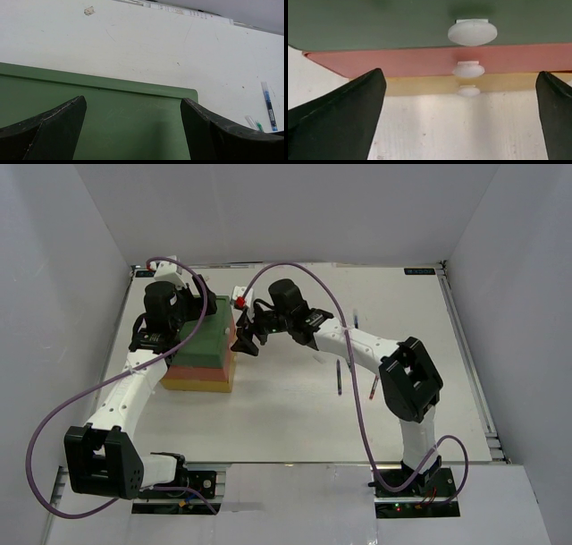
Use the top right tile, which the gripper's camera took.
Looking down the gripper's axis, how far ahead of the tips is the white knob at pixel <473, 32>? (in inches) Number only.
0.4
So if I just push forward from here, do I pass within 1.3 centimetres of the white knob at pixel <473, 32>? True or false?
False
